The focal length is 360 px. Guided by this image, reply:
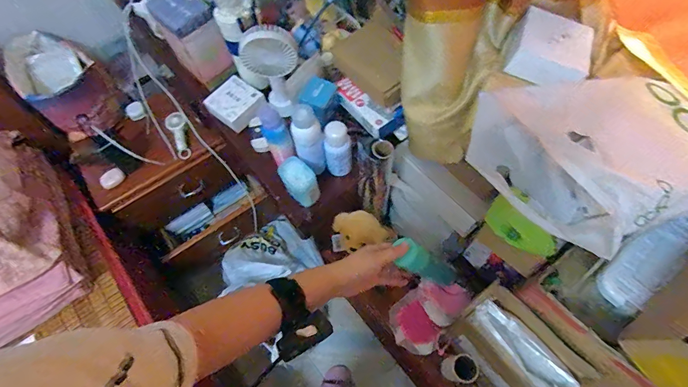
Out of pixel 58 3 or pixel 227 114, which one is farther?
pixel 58 3

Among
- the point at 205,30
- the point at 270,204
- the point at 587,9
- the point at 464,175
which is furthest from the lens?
the point at 270,204

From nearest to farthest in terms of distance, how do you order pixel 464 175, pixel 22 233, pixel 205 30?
pixel 464 175, pixel 205 30, pixel 22 233

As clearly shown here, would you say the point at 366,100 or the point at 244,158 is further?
the point at 244,158

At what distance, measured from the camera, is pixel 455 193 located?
67.4 centimetres

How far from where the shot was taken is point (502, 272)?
68.2 cm

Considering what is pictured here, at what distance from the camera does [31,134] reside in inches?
40.28

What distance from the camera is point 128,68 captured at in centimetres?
108.1

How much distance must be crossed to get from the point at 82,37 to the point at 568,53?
4.095 feet

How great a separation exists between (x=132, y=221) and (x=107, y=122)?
30.9 centimetres

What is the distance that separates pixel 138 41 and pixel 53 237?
1.888 ft

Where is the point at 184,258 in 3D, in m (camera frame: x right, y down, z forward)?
(-0.536, 0.218, 1.224)

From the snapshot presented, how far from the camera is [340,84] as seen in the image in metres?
0.704

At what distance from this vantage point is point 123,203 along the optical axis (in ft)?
3.367

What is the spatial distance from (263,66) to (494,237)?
1.790ft

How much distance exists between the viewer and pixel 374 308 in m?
0.781

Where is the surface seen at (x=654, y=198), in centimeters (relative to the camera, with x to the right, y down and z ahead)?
(31.8, 0.5, 37.3)

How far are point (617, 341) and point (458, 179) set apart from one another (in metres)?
0.325

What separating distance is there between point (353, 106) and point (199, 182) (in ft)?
2.216

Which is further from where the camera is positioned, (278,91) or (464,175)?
(278,91)

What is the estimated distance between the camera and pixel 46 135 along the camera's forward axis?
104.5 cm

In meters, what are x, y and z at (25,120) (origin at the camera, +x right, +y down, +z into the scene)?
(-0.870, -0.199, 0.996)

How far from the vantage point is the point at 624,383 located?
49.5cm
